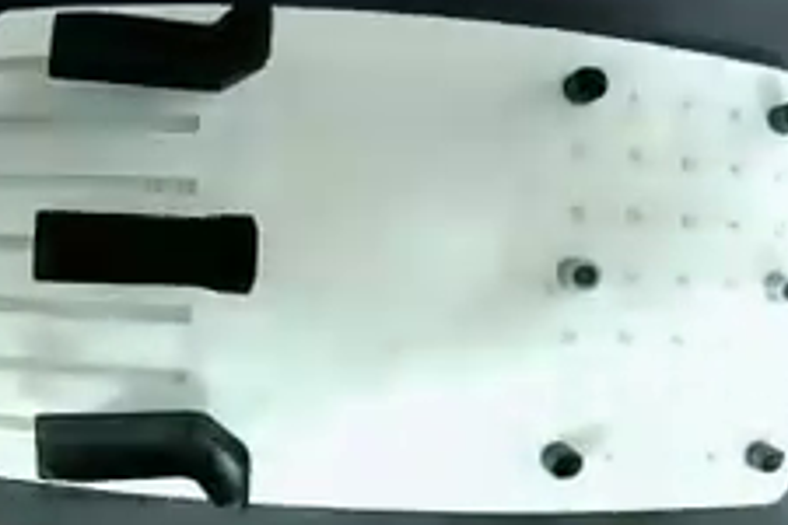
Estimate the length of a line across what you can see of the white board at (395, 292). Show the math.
Actual size ≈ 15.9 cm
Edge pixels: (383, 510), (412, 18)
Size in the image = √((412 - 383)² + (510 - 18)²) = 493 px
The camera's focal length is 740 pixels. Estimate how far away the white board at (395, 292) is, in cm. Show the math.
Depth = focal length · actual size / size in the image = 740 · 15.9 / 493 = 23.9 cm
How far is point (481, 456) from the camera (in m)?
0.234
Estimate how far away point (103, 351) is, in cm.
22.8
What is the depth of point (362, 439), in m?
0.233
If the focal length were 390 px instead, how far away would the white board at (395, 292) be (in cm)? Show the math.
Depth = focal length · actual size / size in the image = 390 · 15.9 / 493 = 12.6 cm
